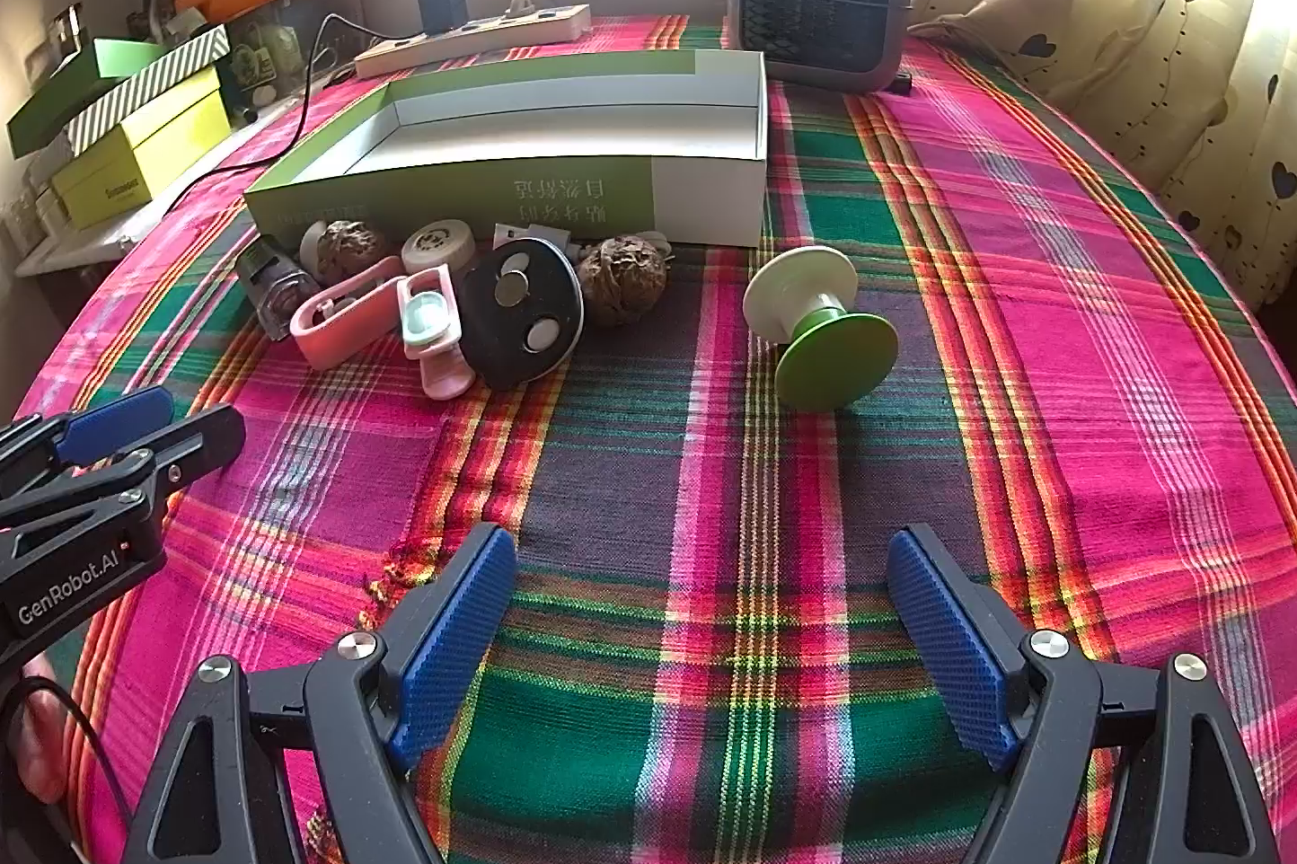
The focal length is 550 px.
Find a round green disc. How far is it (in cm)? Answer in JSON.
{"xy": [837, 361], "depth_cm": 13.1}
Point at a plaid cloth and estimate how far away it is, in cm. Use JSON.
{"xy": [702, 742], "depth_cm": 9.1}
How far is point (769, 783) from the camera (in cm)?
8.4
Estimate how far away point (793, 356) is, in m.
0.13
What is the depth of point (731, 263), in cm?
18.9
